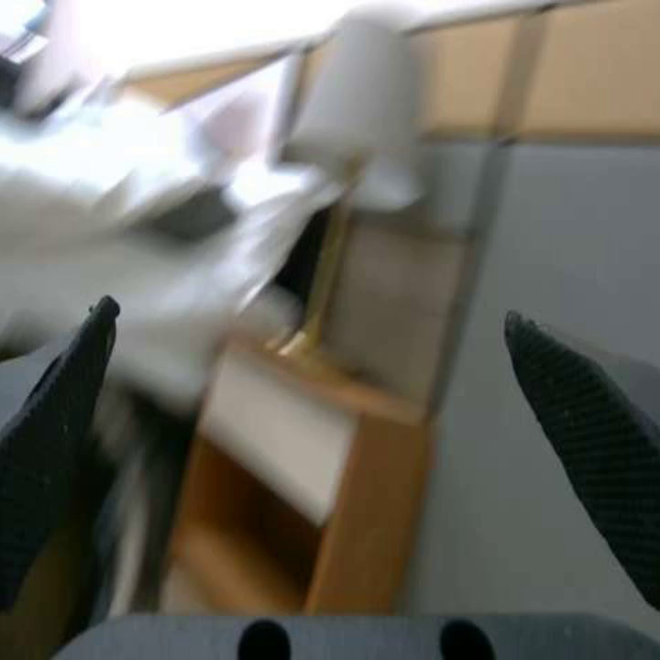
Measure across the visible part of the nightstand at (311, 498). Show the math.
True size ≈ 52.1 cm
Opposite edges: (187, 471), (417, 522)
Size in the image = √((417 - 187)² + (522 - 471)²) = 236 px
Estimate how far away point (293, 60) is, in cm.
136.2
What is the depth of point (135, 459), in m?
0.992
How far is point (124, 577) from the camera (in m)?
0.951
